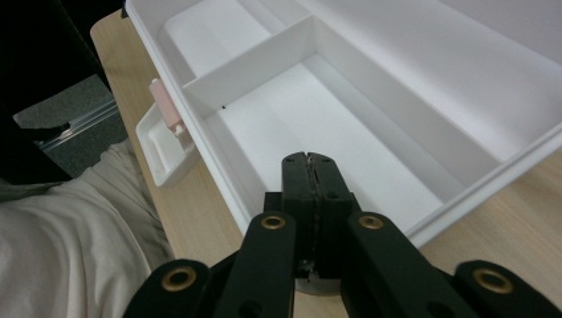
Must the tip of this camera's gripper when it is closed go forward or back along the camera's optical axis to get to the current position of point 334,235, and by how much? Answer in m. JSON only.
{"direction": "back", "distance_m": 0.037}

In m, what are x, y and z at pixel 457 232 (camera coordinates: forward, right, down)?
(0.198, 0.123, 0.050)

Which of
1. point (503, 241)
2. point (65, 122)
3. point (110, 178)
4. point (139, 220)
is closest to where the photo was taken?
point (503, 241)

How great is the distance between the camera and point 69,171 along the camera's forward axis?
1.146 m

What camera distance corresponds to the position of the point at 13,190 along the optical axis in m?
0.338

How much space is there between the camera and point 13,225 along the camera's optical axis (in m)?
0.250

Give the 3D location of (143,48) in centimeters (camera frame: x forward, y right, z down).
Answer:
(37.3, -17.8, -14.6)

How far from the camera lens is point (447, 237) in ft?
0.648

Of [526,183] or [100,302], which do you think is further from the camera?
[100,302]

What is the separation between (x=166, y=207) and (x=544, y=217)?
0.286m

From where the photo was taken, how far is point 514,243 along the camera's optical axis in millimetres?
188

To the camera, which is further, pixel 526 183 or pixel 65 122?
pixel 65 122

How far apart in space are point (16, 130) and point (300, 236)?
51.3 centimetres

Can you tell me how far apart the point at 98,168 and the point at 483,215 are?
0.438m

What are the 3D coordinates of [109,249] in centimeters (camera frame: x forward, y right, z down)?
(27.8, -16.6, 8.7)

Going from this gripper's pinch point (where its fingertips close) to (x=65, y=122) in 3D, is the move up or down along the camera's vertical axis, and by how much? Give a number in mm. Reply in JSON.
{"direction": "up", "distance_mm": 177}

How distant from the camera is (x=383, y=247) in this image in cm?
6.1

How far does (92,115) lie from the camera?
1.272 metres

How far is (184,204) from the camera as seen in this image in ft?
0.829

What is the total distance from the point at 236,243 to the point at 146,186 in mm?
202

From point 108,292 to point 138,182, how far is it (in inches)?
6.07

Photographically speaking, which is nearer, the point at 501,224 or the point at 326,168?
the point at 326,168

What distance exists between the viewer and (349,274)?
0.237 feet

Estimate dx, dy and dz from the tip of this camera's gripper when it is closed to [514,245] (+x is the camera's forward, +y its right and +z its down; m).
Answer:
(0.075, 0.145, 0.048)

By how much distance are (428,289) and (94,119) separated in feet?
4.868

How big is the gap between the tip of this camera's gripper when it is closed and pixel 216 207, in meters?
0.151

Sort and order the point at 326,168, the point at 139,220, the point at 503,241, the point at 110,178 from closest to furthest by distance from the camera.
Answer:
the point at 326,168
the point at 503,241
the point at 139,220
the point at 110,178
